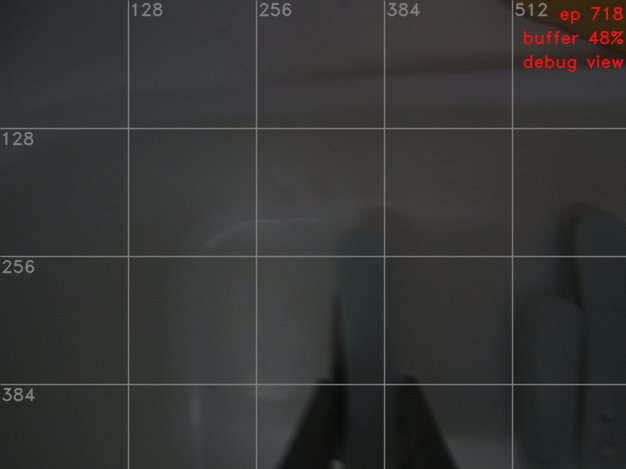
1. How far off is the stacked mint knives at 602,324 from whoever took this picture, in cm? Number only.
8.5
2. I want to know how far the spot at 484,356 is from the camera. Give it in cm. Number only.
10.0
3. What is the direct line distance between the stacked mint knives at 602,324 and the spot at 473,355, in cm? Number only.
4.7
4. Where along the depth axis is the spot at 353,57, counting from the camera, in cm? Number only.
11.2
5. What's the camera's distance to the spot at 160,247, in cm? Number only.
11.7
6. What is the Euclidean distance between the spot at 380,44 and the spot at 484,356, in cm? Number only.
13.0
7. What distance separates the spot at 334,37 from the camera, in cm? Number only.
11.4
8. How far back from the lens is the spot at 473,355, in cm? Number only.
10.1
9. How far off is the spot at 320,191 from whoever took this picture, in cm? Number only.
10.9
